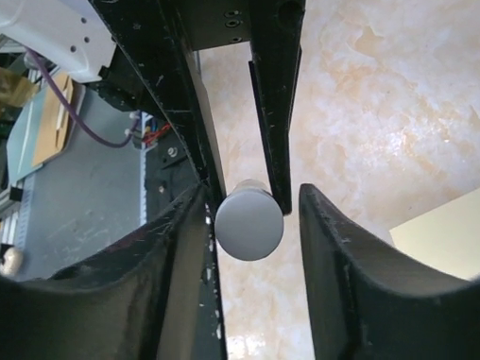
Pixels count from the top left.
[INFO] width across the small white cylindrical cap at column 248, row 225: 2.0 cm
